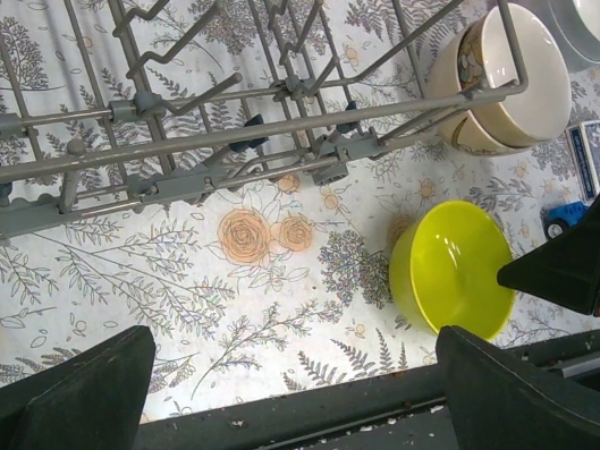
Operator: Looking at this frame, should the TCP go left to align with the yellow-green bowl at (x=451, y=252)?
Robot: No.
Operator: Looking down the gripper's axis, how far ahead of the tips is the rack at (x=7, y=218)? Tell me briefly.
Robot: 6.5 cm along the approach axis.
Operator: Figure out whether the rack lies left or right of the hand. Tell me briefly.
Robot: Left, no doubt.
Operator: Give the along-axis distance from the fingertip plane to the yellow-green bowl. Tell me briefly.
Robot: 19.7 cm from the fingertips.
